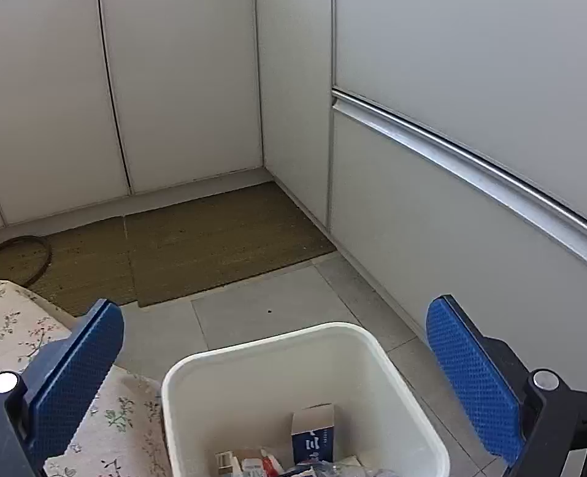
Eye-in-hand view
- Can you tell if the spot at <241, 116> is more than 200 centimeters away from the camera?
1. No 2. Yes
- 1. No
- Report the depth value at the spot at <289, 144>.
1. 91 centimeters 2. 189 centimeters
- 1. 91 centimeters
- Estimate how far from the lens the spot at <186, 165> is.
1. 102 centimeters 2. 161 centimeters
- 1. 102 centimeters
